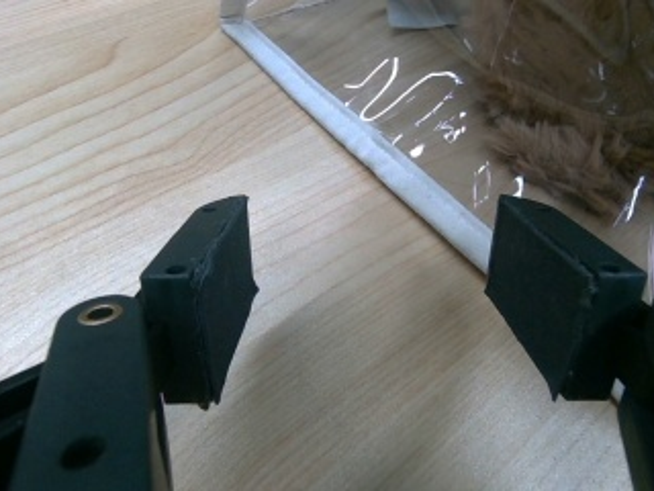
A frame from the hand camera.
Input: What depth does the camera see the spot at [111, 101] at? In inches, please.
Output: 6.4
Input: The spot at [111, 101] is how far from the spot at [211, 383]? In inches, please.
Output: 5.0
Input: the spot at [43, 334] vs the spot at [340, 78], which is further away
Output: spot at [340, 78]
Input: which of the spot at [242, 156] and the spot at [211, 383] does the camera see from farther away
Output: spot at [242, 156]
